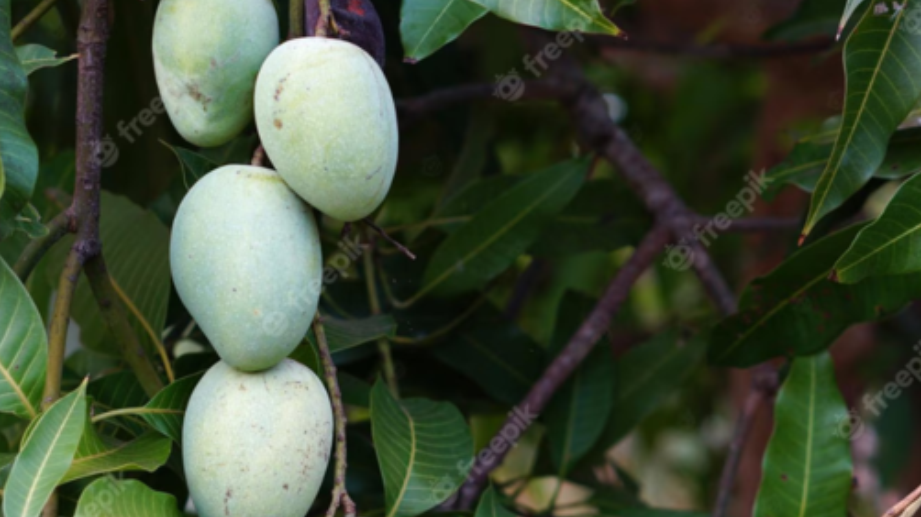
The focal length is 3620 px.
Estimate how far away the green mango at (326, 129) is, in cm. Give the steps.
Opposite edges: (329, 37), (329, 218)
Physical span ≈ 8.1 cm
Span in pixels = 218 - 37 = 181 px
Depth = focal length * physical span / span in pixels = 3620 * 8.1 / 181 = 162.0 cm
